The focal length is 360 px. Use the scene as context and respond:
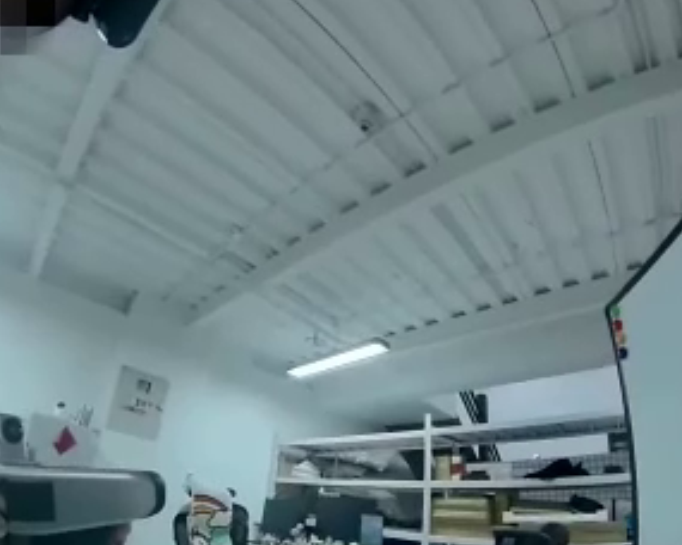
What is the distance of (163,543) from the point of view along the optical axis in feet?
7.082

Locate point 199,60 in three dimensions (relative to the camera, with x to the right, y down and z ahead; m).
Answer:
(-0.598, -0.985, 1.538)

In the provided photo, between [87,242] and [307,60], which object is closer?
[307,60]

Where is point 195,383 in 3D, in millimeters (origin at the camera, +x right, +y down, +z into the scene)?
(-1381, 1006, 3102)

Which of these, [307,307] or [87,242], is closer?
[87,242]

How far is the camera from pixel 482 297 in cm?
292.6

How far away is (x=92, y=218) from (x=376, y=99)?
2.044 m

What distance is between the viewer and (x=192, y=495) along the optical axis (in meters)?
1.731

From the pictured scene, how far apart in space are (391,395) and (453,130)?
2.854m

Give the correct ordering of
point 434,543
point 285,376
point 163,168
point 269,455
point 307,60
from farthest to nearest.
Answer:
point 285,376
point 269,455
point 434,543
point 163,168
point 307,60

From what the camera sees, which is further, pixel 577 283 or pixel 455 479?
pixel 577 283

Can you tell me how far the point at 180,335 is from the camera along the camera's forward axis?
322.0cm

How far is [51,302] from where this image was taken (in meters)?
2.513

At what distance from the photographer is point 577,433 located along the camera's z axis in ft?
7.909

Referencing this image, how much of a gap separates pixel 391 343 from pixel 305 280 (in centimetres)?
119.5

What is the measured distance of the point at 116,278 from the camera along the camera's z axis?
2936 millimetres

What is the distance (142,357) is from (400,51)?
9.528 ft

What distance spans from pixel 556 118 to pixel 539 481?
82.21 inches

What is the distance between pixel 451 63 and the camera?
1.524 metres

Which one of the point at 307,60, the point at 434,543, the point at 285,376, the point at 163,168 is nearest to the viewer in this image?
the point at 307,60

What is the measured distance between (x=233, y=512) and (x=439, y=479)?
1.577 m

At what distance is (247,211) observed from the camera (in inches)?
90.94

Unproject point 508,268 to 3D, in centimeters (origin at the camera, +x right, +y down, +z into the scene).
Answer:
(121.6, -6.4, 259.4)
